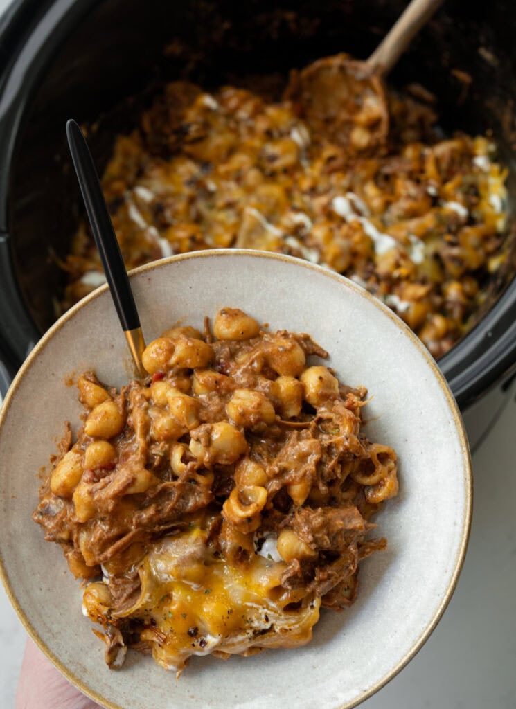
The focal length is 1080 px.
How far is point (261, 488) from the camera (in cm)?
44.3
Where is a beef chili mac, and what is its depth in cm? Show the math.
Position in the image: (309, 199)
Edges: (108, 167), (505, 228)
Span in the image = √((505 - 108)² + (228 - 167)²) = 402 px
Real span ≈ 27.0 cm
Distance from the camera = focal length · real span / span in the image = 1080 · 27.0 / 402 = 72.5 cm
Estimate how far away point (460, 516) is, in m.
0.459
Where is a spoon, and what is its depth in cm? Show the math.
Position in the image: (107, 243)
Edges: (70, 120), (145, 375)
Span in the image = √((145 - 70)² + (375 - 120)²) = 266 px
Real span ≈ 11.5 cm
Distance from the camera = focal length · real span / span in the image = 1080 · 11.5 / 266 = 46.7 cm
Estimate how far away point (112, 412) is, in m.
0.467
